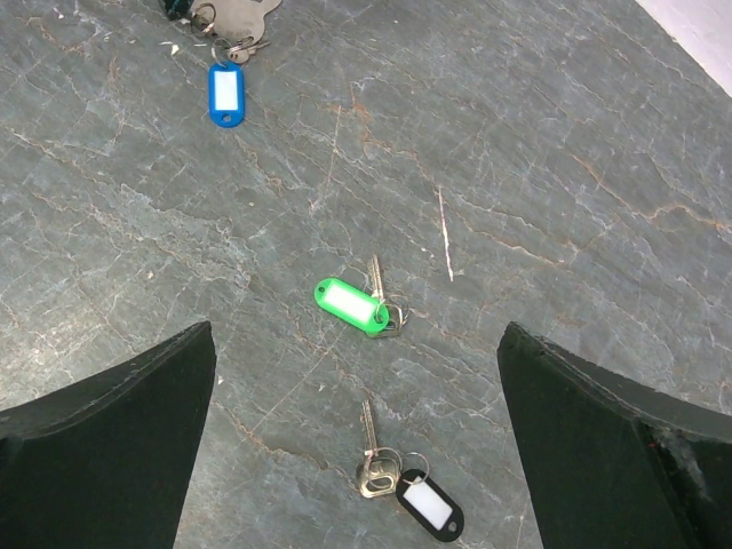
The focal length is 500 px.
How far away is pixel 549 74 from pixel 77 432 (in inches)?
16.50

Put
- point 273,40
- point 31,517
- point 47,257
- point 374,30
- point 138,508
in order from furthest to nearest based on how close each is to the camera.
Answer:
point 374,30 > point 273,40 > point 47,257 > point 138,508 > point 31,517

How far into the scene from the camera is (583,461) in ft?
0.306

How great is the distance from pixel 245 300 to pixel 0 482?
234 millimetres

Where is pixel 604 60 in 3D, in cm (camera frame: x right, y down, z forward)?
(20.2, -18.1, 41.7)

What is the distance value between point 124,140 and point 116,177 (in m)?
0.026

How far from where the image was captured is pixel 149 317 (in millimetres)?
277

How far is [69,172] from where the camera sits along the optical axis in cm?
28.9

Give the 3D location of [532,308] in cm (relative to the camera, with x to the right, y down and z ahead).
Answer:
(11.2, 2.3, 33.5)

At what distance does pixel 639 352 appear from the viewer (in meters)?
0.345

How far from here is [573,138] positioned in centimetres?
38.5

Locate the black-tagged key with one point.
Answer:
(426, 503)

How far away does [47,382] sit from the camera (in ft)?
0.840

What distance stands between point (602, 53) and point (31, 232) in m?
0.446

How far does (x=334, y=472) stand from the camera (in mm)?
277

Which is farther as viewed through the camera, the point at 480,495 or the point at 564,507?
the point at 480,495

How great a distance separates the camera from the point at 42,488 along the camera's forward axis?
6.8 centimetres

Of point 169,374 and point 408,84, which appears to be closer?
point 169,374

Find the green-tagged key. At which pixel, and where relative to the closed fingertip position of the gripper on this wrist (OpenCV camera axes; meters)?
[351, 307], offset (-0.006, 0.002, 0.148)
